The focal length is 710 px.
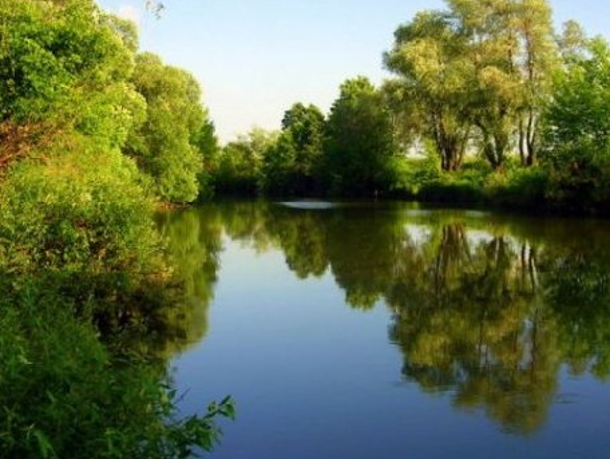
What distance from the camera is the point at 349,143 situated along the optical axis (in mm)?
63262

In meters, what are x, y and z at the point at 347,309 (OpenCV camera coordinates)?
(0.86, 1.64, 14.52)

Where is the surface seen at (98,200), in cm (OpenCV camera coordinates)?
(-381, -55, 1313)

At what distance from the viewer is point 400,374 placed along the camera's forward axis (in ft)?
32.8

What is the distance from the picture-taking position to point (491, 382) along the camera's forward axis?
9.37 meters

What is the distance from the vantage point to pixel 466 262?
67.5 ft

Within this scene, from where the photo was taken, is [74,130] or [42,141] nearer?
[42,141]

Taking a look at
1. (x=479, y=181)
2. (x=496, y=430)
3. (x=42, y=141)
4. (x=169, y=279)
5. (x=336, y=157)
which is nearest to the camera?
(x=496, y=430)

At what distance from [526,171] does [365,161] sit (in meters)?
21.7

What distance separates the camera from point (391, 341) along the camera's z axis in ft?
38.6

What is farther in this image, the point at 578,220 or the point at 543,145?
the point at 543,145

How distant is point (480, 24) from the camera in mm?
47177

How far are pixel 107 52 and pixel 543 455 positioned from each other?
50.4 feet

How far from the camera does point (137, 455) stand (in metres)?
4.14

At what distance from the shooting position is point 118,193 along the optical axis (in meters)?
14.0

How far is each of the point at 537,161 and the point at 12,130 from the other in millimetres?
41152

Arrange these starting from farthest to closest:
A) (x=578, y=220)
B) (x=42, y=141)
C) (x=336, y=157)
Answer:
(x=336, y=157)
(x=578, y=220)
(x=42, y=141)

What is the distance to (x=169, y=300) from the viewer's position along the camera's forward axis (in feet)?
41.4

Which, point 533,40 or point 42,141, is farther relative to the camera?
point 533,40

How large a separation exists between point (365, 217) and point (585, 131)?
42.8 feet

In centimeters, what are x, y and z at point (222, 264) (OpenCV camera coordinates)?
(-250, 105, 2164)

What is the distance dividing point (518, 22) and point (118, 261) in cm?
3910

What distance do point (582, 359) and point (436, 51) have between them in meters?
42.1
